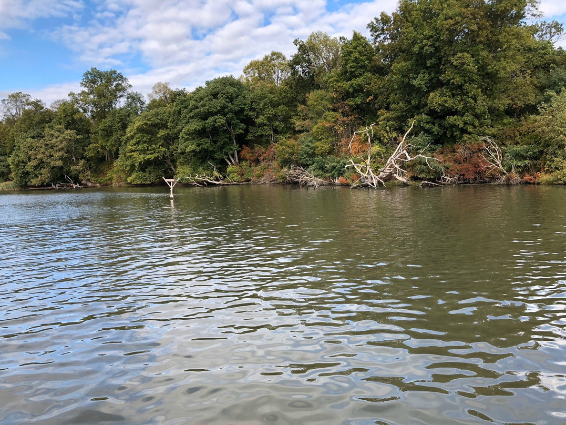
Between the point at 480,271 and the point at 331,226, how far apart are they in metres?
7.38

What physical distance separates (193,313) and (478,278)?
6.13 metres

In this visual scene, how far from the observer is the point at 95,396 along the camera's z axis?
462 centimetres

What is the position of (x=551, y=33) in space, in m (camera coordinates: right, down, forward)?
(37.40, -24.90, 51.84)

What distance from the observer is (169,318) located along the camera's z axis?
6.99 meters

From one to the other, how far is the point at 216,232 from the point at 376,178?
2133 centimetres

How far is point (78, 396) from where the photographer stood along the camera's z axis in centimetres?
463

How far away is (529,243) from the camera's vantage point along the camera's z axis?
10.9 m

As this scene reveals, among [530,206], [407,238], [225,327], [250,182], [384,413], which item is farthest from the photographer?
[250,182]

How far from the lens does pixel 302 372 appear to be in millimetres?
4903

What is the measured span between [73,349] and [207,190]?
3918 centimetres

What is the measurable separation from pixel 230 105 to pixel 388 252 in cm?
4886

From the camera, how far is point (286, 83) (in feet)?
192

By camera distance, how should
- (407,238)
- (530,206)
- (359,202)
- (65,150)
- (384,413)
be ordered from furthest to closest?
(65,150), (359,202), (530,206), (407,238), (384,413)

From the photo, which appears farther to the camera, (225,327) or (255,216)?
(255,216)

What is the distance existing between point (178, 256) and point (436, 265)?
25.0 feet

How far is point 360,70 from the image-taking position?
4326cm

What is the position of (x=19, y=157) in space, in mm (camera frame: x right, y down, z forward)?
(-48673, -10254, 68586)

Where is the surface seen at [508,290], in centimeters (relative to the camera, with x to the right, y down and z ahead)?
(447, 155, 737)

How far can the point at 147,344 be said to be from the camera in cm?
598

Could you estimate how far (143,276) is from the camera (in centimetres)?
986

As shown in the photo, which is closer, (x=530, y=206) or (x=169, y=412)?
(x=169, y=412)
